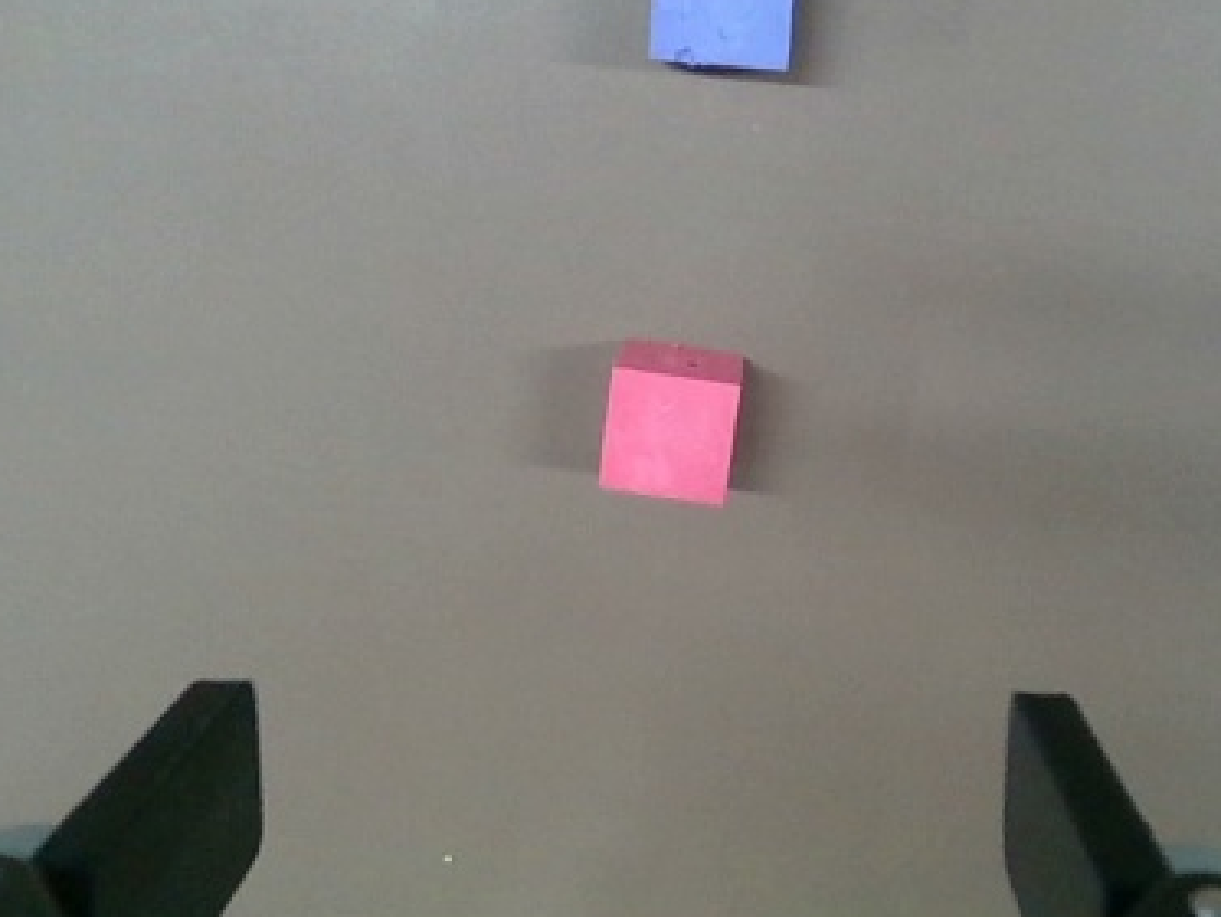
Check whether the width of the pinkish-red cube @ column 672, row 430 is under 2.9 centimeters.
No.

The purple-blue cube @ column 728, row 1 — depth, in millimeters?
The purple-blue cube @ column 728, row 1 sits about 554 millimeters away.

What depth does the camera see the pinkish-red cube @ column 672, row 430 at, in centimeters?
58.9 centimeters or so.

